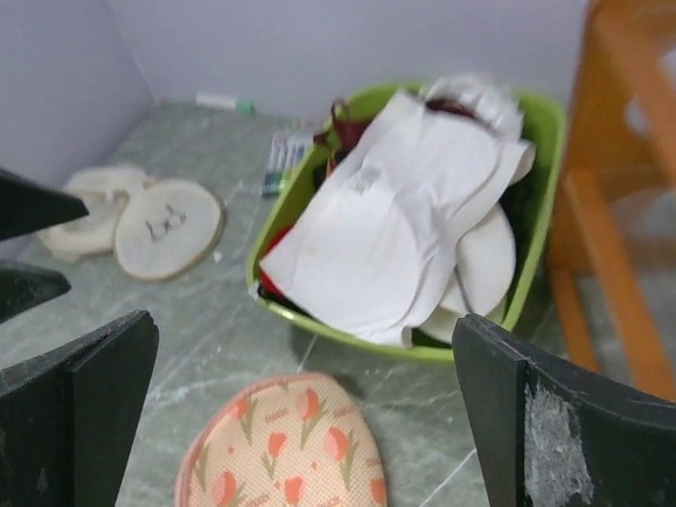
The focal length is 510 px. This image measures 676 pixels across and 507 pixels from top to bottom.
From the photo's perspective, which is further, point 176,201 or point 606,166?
point 176,201

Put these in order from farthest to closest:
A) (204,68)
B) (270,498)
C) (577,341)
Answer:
(204,68), (577,341), (270,498)

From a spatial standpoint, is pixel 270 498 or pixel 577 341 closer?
pixel 270 498

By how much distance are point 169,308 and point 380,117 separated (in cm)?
34.0

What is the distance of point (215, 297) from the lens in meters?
0.616

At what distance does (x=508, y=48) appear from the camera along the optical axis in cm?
56.6

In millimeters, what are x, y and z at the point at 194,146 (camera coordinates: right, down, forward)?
(-231, -171, 808)

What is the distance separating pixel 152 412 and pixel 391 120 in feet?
1.339

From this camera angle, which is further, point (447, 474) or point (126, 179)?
point (126, 179)

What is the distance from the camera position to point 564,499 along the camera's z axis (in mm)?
82

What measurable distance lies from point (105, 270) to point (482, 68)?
1.810ft

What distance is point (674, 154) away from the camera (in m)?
0.231

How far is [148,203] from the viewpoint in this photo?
712 millimetres

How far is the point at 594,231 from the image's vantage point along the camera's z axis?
1.222ft

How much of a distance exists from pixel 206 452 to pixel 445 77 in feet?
1.654

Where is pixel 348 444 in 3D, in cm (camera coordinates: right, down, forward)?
(0.9, 16.9, 44.6)

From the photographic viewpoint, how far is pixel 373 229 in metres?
0.473

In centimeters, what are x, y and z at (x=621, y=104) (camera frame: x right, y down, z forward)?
(19.4, -10.2, 35.3)

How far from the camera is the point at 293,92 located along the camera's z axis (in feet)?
2.532

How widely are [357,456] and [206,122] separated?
2.004ft

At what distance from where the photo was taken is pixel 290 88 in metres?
0.767

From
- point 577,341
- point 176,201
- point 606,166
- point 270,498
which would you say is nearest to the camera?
point 606,166

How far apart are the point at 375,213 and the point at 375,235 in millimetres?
21
